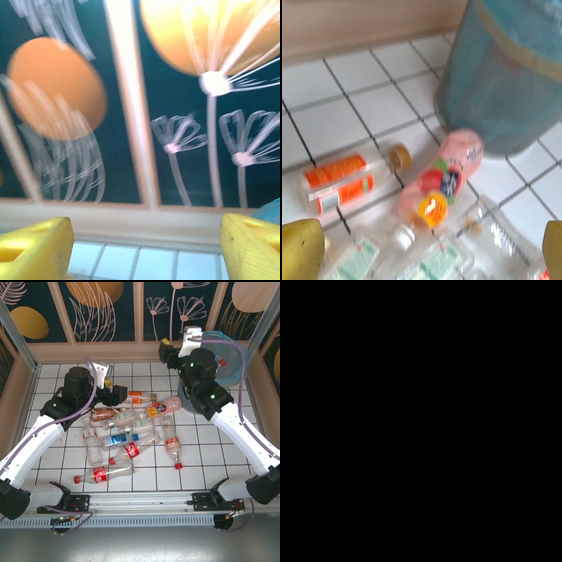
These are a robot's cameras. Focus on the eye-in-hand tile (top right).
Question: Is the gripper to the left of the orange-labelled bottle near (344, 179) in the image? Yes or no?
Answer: No.

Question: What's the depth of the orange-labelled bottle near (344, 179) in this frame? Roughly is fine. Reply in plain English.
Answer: The orange-labelled bottle near (344, 179) sits about 36 cm away.

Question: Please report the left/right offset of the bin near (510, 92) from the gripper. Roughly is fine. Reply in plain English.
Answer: Close to 11 cm to the right.

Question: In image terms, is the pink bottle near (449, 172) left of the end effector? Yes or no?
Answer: No.

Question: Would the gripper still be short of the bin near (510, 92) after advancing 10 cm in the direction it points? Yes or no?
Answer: Yes.

